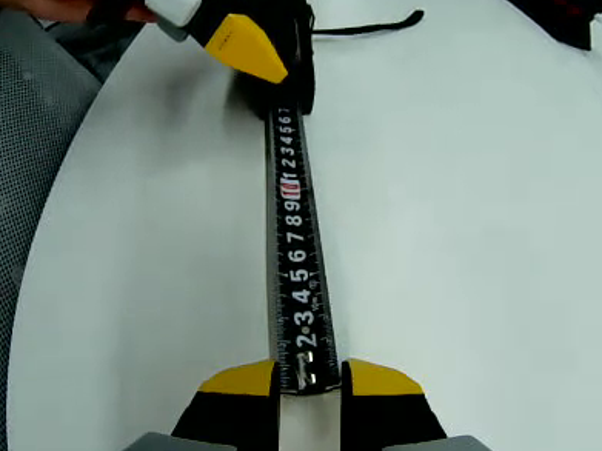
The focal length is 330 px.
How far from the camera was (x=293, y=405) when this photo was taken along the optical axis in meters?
0.131

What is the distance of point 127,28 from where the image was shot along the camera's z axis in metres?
1.105

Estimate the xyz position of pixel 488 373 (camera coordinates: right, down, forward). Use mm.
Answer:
(90, 74, 128)

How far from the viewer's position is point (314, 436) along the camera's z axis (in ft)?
0.404

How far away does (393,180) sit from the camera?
0.185 m

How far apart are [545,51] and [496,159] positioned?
0.746ft

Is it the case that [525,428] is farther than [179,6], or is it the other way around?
[179,6]

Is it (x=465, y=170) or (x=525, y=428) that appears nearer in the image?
(x=525, y=428)

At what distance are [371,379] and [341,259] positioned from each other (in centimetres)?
8.0

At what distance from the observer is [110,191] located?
0.660ft

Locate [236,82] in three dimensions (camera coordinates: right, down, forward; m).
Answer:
(-0.055, -0.118, 0.248)

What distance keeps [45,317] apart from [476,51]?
1.377ft

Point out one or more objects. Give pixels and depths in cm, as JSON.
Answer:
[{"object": "blade", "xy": [293, 239], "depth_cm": 14.1}]

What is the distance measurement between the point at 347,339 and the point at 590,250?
0.549ft

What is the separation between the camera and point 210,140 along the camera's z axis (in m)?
0.215

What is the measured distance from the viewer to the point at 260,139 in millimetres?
211

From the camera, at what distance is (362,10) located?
30.3cm

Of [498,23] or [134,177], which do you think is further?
[498,23]
